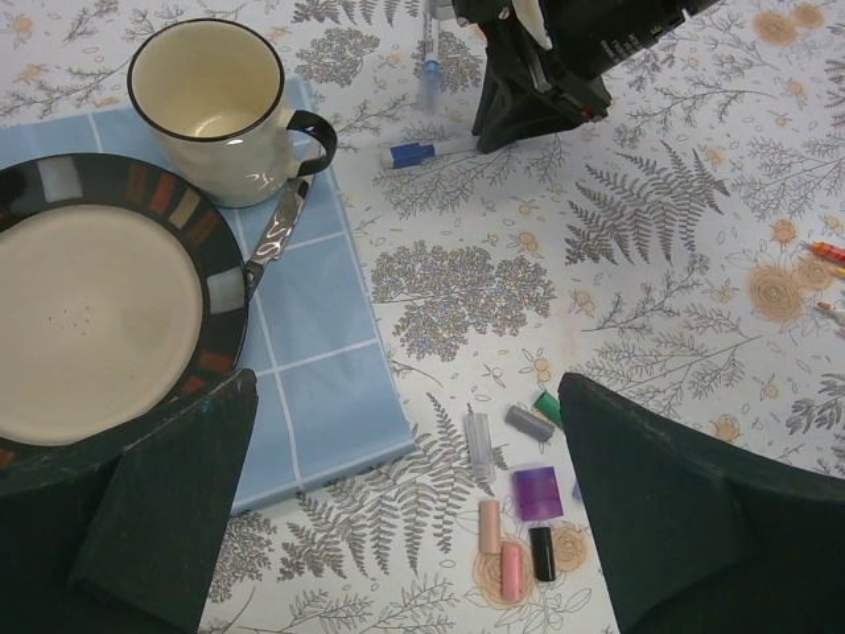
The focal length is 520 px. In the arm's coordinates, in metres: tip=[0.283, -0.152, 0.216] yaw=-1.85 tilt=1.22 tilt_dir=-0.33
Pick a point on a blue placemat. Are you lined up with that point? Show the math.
Blue placemat: at (330, 422)
Spot straight below the gripper: (379, 445)
Error right in the image ≈ -0.030 m
Error up in the image ≈ 0.016 m
Image right, in the arm's axes = (cos(yaw), sin(yaw)) = (cos(-1.85), sin(-1.85)) = (-0.276, -0.961)
Image up, in the arm's axes = (-sin(yaw), cos(yaw)) = (0.961, -0.276)
Move = error right · image right + error up · image up = -0.030 · (-0.276, -0.961) + 0.016 · (0.961, -0.276) = (0.024, 0.024) m
Goal = tip + move = (0.283, -0.152) + (0.024, 0.024) = (0.307, -0.128) m
Distance to move = √(0.024² + 0.024²) = 0.034 m
Lined up (within 0.02 m)? 0.034 ≥ 0.02, so no
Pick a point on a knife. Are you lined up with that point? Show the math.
Knife: at (271, 245)
Spot straight below the gripper: (379, 445)
Error right in the image ≈ -0.078 m
Error up in the image ≈ 0.137 m
Image right, in the arm's axes = (cos(yaw), sin(yaw)) = (cos(-1.85), sin(-1.85)) = (-0.276, -0.961)
Image up, in the arm's axes = (-sin(yaw), cos(yaw)) = (0.961, -0.276)
Move = error right · image right + error up · image up = -0.078 · (-0.276, -0.961) + 0.137 · (0.961, -0.276) = (0.153, 0.037) m
Goal = tip + move = (0.283, -0.152) + (0.153, 0.037) = (0.436, -0.115) m
Distance to move = √(0.153² + 0.037²) = 0.157 m
Lined up (within 0.02 m)? 0.157 ≥ 0.02, so no
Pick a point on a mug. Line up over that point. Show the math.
Mug: at (206, 78)
Spot straight below the gripper: (379, 445)
Error right in the image ≈ -0.120 m
Error up in the image ≈ 0.231 m
Image right, in the arm's axes = (cos(yaw), sin(yaw)) = (cos(-1.85), sin(-1.85)) = (-0.276, -0.961)
Image up, in the arm's axes = (-sin(yaw), cos(yaw)) = (0.961, -0.276)
Move = error right · image right + error up · image up = -0.120 · (-0.276, -0.961) + 0.231 · (0.961, -0.276) = (0.255, 0.052) m
Goal = tip + move = (0.283, -0.152) + (0.255, 0.052) = (0.538, -0.100) m
Distance to move = √(0.255² + 0.052²) = 0.260 m
Lined up already (within 0.02 m)? 0.260 ≥ 0.02, so no
